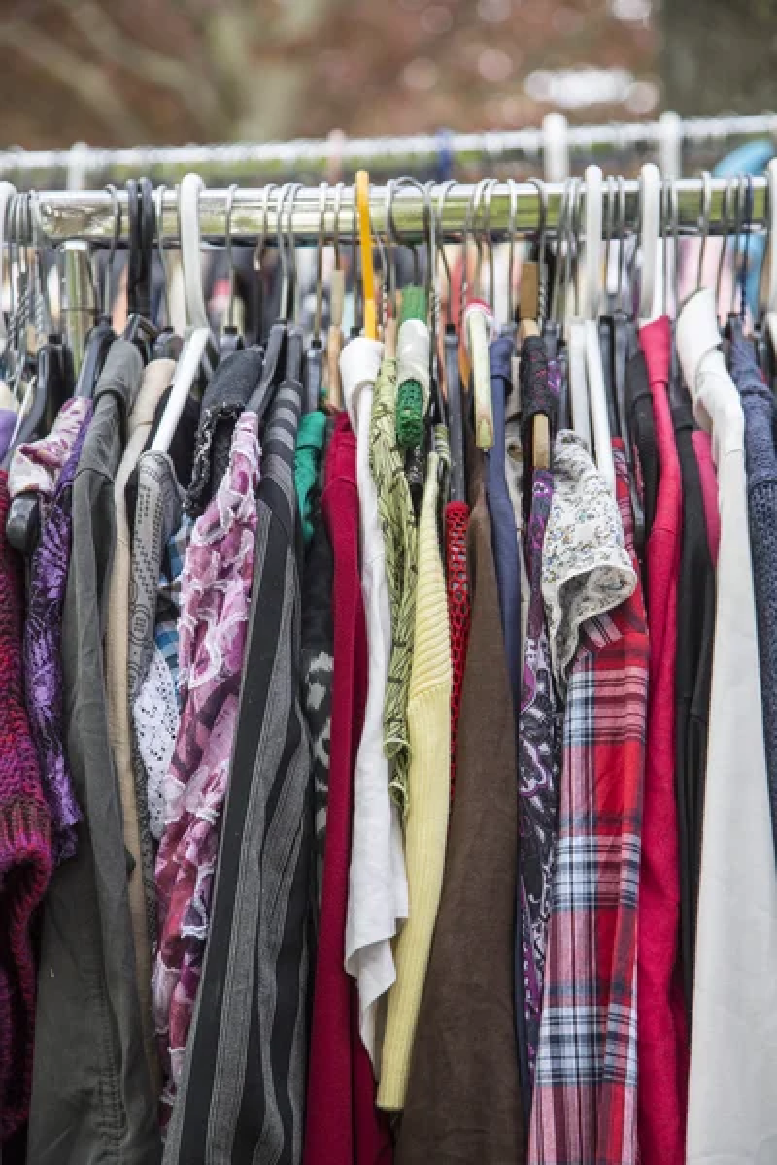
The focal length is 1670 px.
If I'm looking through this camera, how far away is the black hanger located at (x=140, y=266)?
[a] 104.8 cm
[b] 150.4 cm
[b]
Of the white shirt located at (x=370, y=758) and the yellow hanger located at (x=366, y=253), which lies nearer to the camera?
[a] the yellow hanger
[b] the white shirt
[b]
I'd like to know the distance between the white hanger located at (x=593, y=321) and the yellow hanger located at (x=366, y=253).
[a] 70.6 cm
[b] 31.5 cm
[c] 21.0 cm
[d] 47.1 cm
[c]
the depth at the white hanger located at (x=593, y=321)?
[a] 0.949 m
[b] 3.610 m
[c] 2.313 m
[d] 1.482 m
[d]
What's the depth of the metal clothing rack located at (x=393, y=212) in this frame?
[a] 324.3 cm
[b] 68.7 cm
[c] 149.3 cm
[c]
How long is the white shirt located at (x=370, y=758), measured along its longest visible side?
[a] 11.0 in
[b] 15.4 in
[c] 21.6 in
[c]
